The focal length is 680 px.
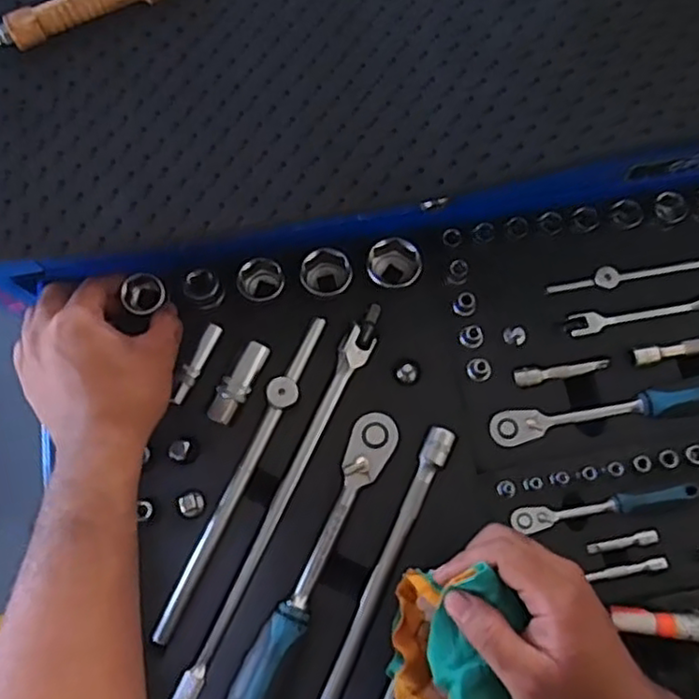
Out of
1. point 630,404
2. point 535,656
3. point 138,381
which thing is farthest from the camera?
point 630,404

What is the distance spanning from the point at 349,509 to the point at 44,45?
0.40 m

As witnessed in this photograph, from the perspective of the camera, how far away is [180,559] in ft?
1.54

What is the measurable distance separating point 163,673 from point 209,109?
15.05 inches

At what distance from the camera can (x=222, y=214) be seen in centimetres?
45.1

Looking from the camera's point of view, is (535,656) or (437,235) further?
(437,235)

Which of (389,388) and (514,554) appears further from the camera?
(389,388)

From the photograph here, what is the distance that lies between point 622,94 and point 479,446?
0.26 metres

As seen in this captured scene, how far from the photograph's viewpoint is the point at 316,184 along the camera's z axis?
0.45m

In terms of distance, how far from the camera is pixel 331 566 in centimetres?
46.9

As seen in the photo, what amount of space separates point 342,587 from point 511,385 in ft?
0.61

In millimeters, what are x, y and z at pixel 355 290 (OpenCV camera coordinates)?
(4, -45, 515)

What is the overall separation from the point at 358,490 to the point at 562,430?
154 millimetres

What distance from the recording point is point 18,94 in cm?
47.6

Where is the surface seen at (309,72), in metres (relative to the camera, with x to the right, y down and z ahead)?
(-0.029, -0.198, 0.480)

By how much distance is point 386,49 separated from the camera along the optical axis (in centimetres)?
48.3

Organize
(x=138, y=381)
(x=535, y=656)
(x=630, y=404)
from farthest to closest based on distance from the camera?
(x=630, y=404) → (x=138, y=381) → (x=535, y=656)

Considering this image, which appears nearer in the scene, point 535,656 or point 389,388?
point 535,656

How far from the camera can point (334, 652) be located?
0.46 metres

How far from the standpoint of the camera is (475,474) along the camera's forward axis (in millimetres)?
482

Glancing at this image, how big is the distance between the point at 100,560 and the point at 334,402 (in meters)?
0.19

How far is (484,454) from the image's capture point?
0.49 m

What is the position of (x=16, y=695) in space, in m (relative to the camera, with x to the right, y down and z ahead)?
(-0.154, 0.160, 0.318)
